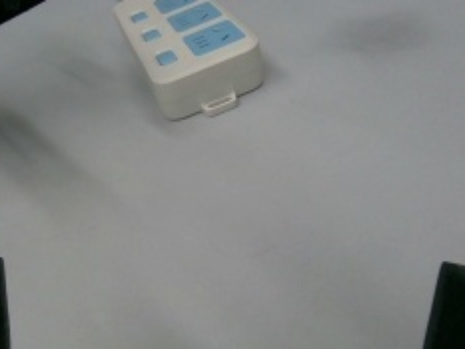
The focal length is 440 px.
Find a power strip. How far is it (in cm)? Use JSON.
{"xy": [196, 48], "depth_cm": 27.1}
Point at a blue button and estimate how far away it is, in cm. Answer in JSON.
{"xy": [166, 56], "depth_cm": 27.5}
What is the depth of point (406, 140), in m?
0.21
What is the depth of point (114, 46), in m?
0.38
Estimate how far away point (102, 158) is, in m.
0.28
